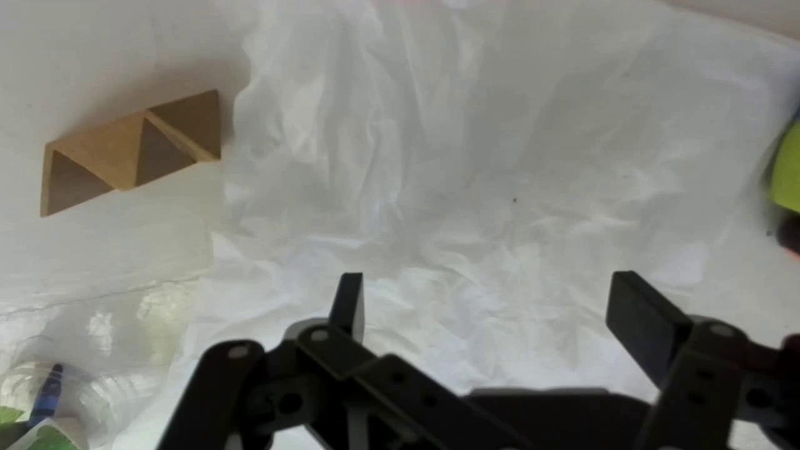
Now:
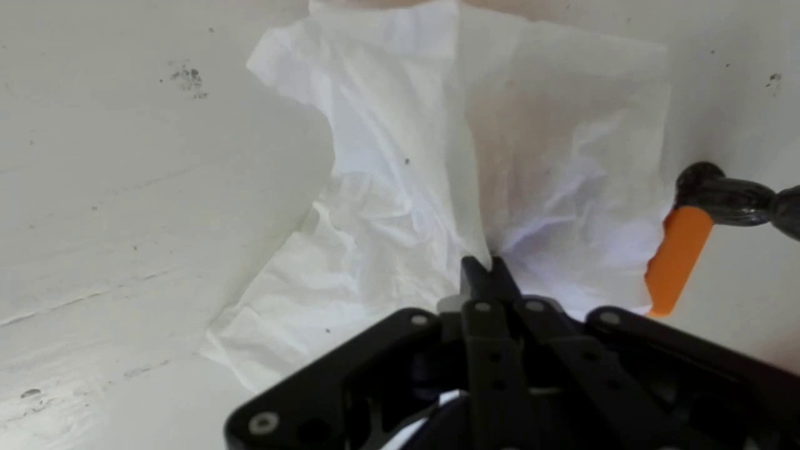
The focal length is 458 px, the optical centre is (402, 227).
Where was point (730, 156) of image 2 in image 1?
out of view
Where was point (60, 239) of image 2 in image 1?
[404, 169]
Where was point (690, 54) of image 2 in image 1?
out of view
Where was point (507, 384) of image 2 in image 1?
on the gripper
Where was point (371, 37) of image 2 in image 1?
out of view
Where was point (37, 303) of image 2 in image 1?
[370, 231]
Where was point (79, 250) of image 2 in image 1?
[418, 184]
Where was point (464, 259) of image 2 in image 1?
moved
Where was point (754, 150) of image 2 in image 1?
out of view
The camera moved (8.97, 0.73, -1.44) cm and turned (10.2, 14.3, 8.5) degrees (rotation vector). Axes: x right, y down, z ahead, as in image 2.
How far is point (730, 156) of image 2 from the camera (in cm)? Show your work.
Match in image 1: out of view, so can't triangulate
Depth ≈ 27.0 cm
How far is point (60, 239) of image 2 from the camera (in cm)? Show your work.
Match in image 1: (404, 169)
Lens distortion: small
Without the rotation = (404, 169) rotated by (-10.2, -14.3, -8.5) degrees = (285, 259)
Disparity in x = 285 − 60 = 225 px
Pixels from centre = 285 − 402 = -117 px
Depth = (focal length × move right − pixels from centre × move ahead) / disparity = (458 × 8.97 − (-117) × (-1.44)) / 225 = (4108.26 − 168.48) / 225 = 3939.78 / 225 = 17.5 cm
